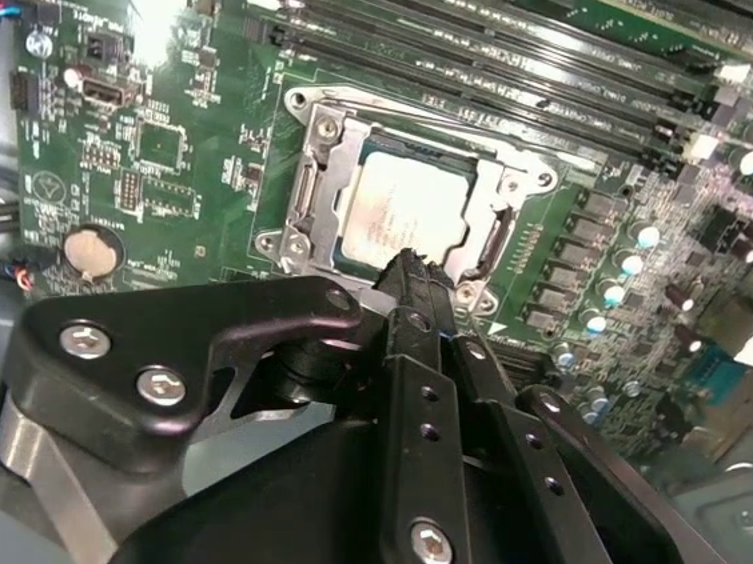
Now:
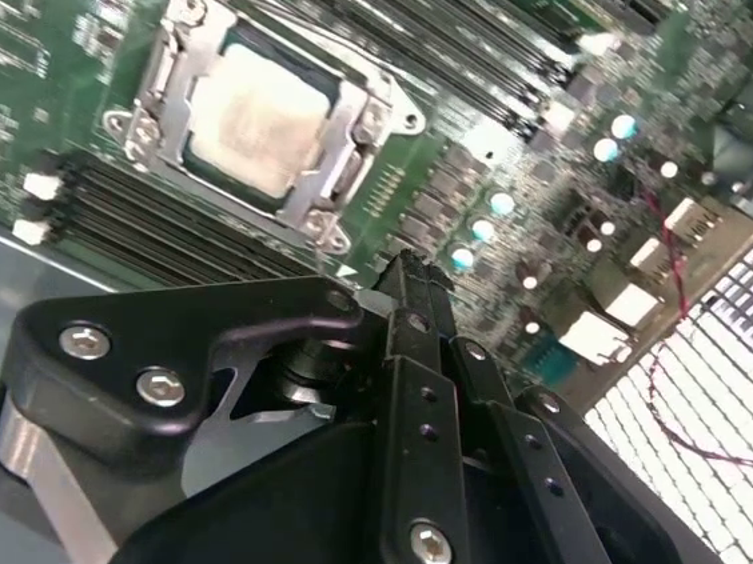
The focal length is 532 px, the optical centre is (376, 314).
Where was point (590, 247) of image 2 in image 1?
[749, 259]
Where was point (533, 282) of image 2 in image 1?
[690, 303]
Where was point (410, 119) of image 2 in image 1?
[543, 177]
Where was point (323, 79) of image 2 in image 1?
[459, 162]
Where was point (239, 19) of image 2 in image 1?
[373, 128]
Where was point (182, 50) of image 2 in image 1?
[323, 167]
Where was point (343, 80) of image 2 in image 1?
[478, 159]
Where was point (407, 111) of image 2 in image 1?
[540, 171]
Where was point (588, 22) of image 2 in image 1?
[727, 55]
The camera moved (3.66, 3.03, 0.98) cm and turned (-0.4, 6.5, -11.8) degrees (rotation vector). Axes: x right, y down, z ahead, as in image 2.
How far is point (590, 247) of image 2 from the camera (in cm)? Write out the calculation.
In image 1: (749, 259)
Lens distortion: small
Corrected for the turn = (749, 259) rotated by (0.4, -6.5, 11.8) degrees = (669, 325)
Disparity in x = 669 − 590 = 79 px
Pixels from centre = 669 − 376 = 293 px
Depth = (focal length × move right − pixels from centre × move ahead) / disparity = (532 × 3.66 − 293 × 0.98) / 79 = (1947.12 − 287.14) / 79 = 1659.98 / 79 = 21.0 cm
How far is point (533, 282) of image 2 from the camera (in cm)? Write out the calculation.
In image 1: (690, 303)
Lens distortion: small
Corrected for the turn = (690, 303) rotated by (0.4, -6.5, 11.8) degrees = (610, 355)
Disparity in x = 610 − 533 = 77 px
Pixels from centre = 610 − 376 = 234 px
Depth = (focal length × move right − pixels from centre × move ahead) / disparity = (532 × 3.66 − 234 × 0.98) / 77 = (1947.12 − 229.32) / 77 = 1717.8 / 77 = 22.3 cm
